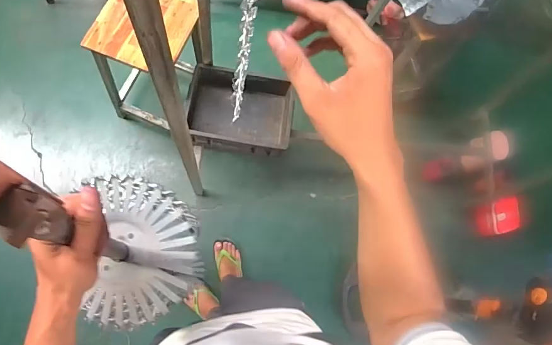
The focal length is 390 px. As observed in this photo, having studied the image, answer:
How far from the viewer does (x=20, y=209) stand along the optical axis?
0.185 metres

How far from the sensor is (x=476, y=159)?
1618 mm

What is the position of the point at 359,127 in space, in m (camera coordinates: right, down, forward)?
(0.067, -0.033, 0.302)

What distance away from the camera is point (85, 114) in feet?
5.212

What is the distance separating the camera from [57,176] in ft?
4.909

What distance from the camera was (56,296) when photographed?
0.295 metres

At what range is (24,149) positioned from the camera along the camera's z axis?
148.9cm

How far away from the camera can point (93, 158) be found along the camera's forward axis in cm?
155.9

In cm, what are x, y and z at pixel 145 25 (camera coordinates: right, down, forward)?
(-14.1, -16.0, 38.5)

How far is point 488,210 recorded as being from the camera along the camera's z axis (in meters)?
1.569

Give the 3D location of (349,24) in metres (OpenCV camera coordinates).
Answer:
(0.060, -0.109, 0.278)

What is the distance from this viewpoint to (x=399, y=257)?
0.373 metres
